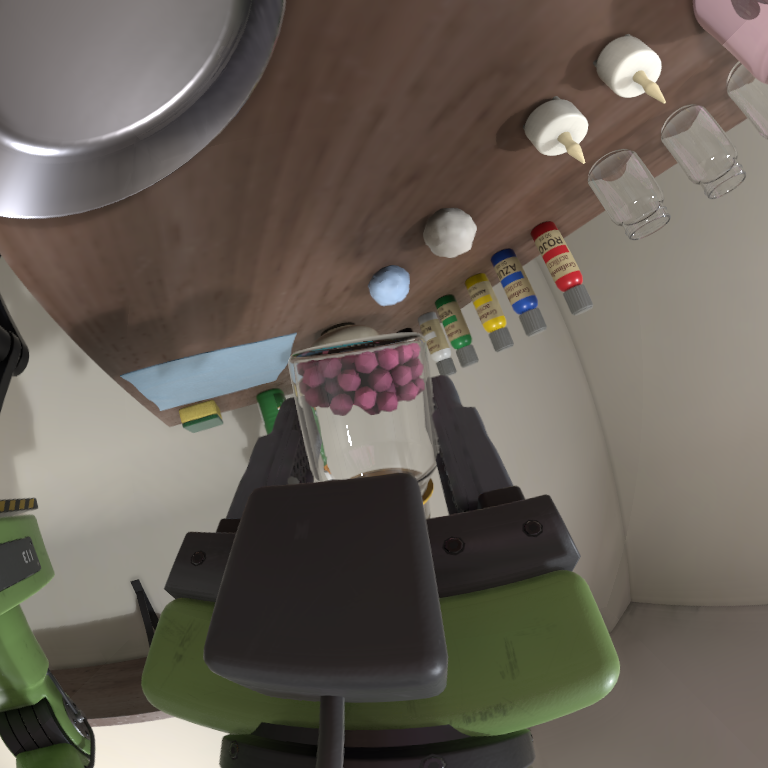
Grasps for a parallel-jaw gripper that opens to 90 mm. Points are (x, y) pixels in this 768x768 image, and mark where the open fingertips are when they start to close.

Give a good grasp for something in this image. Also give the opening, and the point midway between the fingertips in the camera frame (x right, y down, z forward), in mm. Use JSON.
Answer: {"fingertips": [[595, 97], [658, 33]], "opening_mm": 58, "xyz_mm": [120, -157, 73]}

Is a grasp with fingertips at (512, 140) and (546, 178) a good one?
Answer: No

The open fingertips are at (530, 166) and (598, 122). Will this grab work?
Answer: No

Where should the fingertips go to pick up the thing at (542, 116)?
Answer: [[517, 152], [591, 99]]

